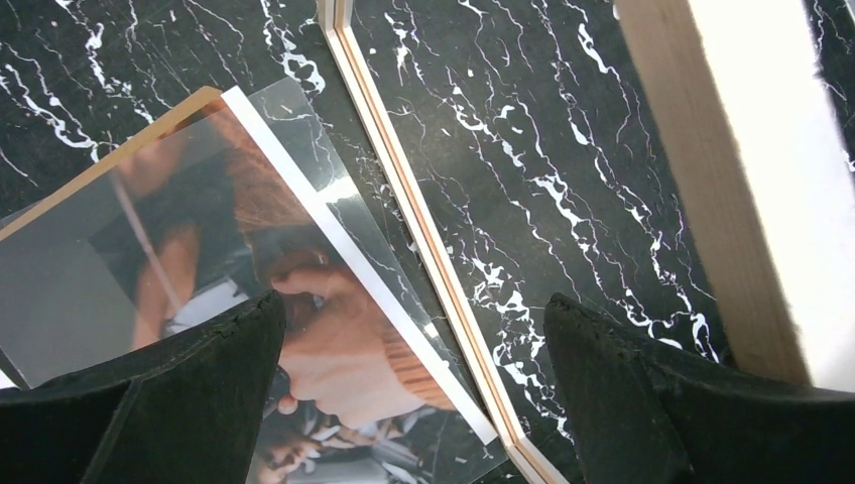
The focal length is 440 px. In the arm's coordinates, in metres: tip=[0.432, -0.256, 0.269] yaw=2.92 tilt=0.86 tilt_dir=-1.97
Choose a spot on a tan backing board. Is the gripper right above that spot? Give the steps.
Tan backing board: at (111, 151)
Spot straight below the gripper: (362, 256)
Offset right in the picture ≈ -0.201 m
Offset up in the picture ≈ 0.087 m
Picture right, in the arm's axes = (cos(yaw), sin(yaw)) = (cos(2.92), sin(2.92)) = (-0.976, 0.220)
Picture up, in the arm's axes = (-sin(yaw), cos(yaw)) = (-0.220, -0.976)
Move = offset right × picture right + offset up × picture up = -0.201 × (-0.976, 0.220) + 0.087 × (-0.220, -0.976) = (0.177, -0.129) m
New position = tip + move = (0.432, -0.256) + (0.177, -0.129) = (0.609, -0.385) m
Distance to move = √(0.177² + (-0.129)²) = 0.219 m
Lined up (within 0.02 m)? 0.219 ≥ 0.02, so no
